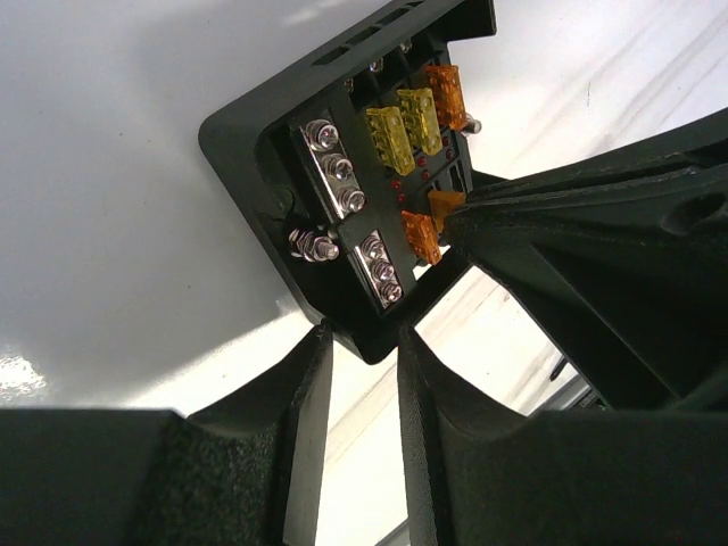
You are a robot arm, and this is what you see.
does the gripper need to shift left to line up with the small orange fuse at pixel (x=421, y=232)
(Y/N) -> N
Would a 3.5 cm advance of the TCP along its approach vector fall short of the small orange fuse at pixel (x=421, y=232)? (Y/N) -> N
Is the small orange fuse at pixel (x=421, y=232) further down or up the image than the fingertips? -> up
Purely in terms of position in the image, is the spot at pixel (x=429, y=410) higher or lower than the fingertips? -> lower
